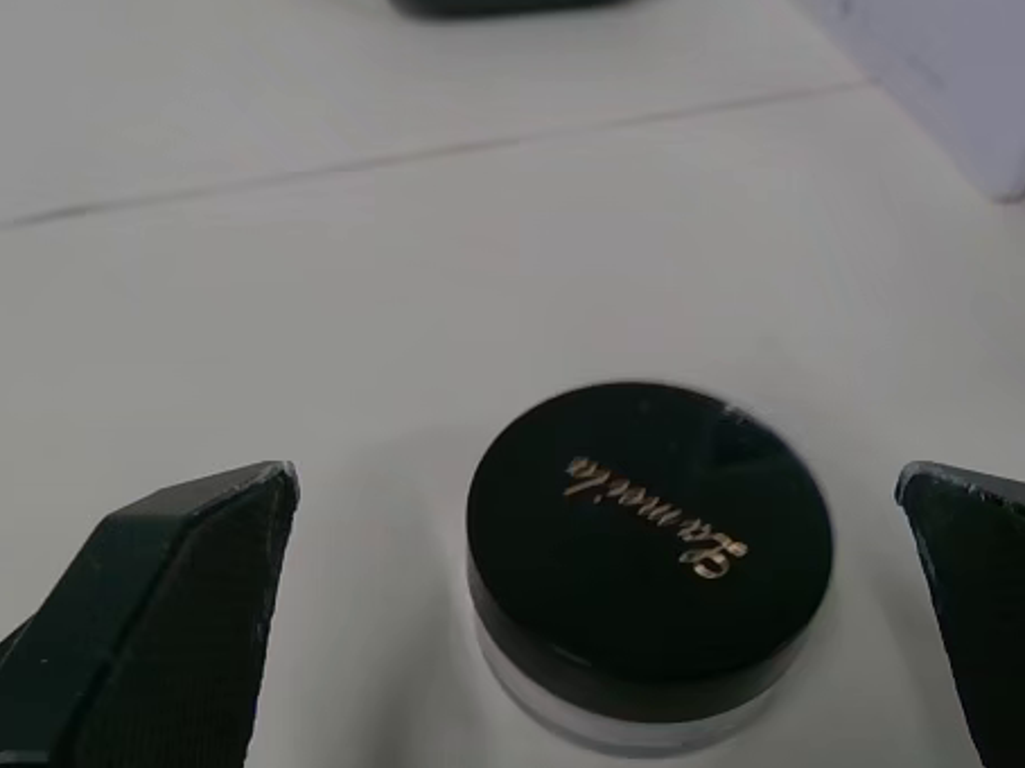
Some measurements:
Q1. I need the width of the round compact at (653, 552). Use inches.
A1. 1.9 inches

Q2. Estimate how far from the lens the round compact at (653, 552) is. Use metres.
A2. 0.123 metres

